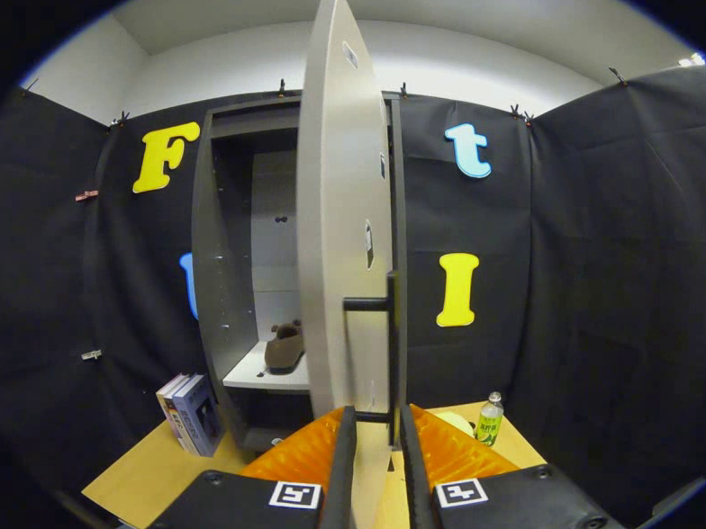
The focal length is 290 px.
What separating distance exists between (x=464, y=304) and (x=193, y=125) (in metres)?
1.37

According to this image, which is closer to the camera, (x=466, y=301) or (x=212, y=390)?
(x=212, y=390)

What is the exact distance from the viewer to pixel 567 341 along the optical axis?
34.20 inches

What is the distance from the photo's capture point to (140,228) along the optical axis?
35.42 inches

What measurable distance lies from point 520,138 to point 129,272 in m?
1.76

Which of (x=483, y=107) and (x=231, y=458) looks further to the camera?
(x=483, y=107)

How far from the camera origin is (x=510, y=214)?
3.569 feet

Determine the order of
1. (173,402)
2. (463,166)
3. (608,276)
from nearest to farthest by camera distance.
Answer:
(173,402) → (608,276) → (463,166)

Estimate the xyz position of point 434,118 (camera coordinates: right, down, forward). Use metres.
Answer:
(0.321, -0.708, 1.059)

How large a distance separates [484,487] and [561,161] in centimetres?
129.4

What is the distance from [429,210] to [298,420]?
91.4 centimetres

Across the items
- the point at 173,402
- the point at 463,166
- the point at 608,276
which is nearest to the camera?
the point at 173,402

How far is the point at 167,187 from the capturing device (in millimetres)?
911

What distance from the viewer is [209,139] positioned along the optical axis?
50.6 cm

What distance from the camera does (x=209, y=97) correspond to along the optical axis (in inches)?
37.89

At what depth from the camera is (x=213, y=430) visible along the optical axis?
0.66 metres

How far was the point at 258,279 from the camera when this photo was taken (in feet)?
2.62

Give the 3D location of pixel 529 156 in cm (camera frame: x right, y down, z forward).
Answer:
(77.9, -58.6, 108.5)

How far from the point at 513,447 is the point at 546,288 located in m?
0.74

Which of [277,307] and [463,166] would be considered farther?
[463,166]

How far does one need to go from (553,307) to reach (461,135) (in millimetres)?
892

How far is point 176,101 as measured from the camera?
94.5 cm

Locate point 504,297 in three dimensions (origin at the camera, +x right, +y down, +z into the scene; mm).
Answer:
(631, 151, 1110)
